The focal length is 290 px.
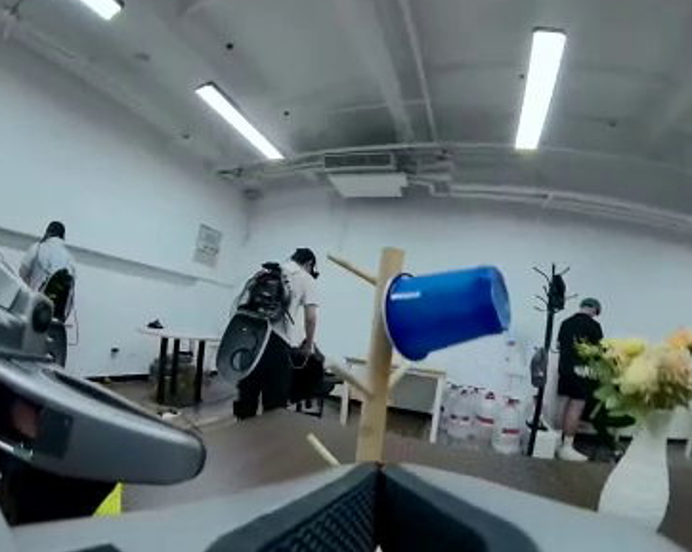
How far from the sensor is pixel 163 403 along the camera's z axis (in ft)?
8.37

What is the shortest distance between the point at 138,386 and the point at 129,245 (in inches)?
63.46

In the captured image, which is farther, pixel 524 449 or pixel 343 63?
pixel 343 63

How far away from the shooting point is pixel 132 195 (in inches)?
118.64

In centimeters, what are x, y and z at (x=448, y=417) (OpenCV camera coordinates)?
(104.8, 146.3, 264.0)

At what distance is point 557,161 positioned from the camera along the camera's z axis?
296.7 centimetres

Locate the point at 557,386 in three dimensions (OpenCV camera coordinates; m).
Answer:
(2.059, 1.044, 2.232)

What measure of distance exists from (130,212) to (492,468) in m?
3.95

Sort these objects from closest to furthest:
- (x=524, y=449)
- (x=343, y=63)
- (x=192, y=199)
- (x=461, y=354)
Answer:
(x=524, y=449) → (x=343, y=63) → (x=461, y=354) → (x=192, y=199)

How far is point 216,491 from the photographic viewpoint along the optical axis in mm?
346

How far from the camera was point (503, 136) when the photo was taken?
10.092 feet

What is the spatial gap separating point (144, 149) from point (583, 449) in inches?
223.53

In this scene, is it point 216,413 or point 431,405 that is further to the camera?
point 431,405

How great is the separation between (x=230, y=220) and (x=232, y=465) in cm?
442.3

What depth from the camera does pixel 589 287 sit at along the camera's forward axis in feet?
8.66

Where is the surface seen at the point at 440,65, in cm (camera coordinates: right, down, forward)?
(82.9, -203.9, 241.4)

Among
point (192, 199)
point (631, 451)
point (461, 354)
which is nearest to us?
point (631, 451)

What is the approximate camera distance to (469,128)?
311.4 cm

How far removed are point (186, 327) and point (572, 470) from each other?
4336 mm

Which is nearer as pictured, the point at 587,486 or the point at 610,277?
the point at 587,486

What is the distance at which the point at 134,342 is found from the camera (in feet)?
10.22

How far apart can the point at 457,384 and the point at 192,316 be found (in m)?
3.65

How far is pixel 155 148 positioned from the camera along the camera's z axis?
3.19m
